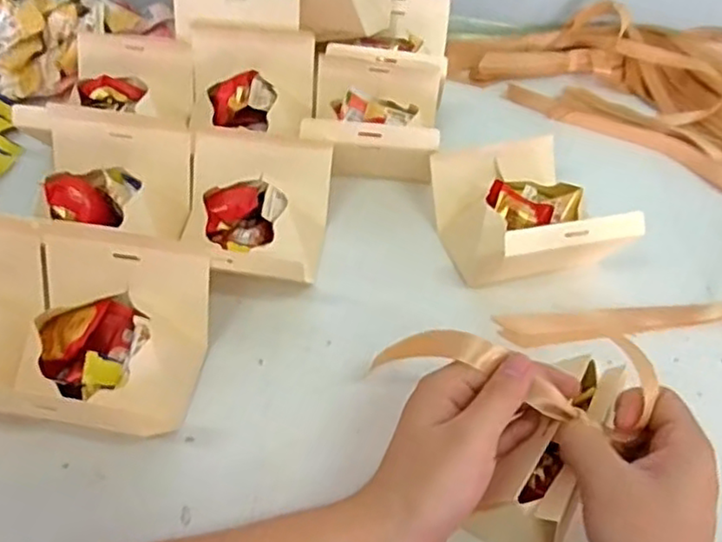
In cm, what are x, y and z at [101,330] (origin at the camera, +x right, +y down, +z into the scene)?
(-18.9, 4.3, 47.7)

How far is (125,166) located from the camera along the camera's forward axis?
0.593m

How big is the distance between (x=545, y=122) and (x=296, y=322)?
0.382m

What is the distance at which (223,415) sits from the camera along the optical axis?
481 mm

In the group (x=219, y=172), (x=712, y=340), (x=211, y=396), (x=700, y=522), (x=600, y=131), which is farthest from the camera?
(x=600, y=131)

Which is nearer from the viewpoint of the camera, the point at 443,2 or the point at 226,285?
the point at 226,285

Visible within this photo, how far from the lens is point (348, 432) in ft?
1.563

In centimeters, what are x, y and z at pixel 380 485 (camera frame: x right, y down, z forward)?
(1.1, 11.8, 36.0)

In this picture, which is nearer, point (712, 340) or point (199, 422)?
point (199, 422)

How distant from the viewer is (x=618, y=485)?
13.44 inches

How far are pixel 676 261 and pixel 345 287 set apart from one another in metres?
0.303

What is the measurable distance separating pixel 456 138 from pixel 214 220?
29.5 cm

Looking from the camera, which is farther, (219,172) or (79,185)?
(219,172)

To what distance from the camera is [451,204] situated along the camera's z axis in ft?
1.986

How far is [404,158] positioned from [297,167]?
0.099 m

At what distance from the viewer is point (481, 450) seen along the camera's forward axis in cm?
35.2

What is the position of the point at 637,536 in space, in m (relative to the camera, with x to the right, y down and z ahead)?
(0.139, 0.134, 0.330)

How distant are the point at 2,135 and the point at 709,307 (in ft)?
2.263

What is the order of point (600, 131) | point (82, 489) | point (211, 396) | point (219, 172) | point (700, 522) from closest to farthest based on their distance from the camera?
1. point (700, 522)
2. point (82, 489)
3. point (211, 396)
4. point (219, 172)
5. point (600, 131)

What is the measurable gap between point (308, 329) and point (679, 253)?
1.145ft

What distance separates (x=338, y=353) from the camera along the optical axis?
0.520 metres

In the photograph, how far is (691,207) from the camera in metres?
0.639

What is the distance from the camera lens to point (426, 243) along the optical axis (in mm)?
599
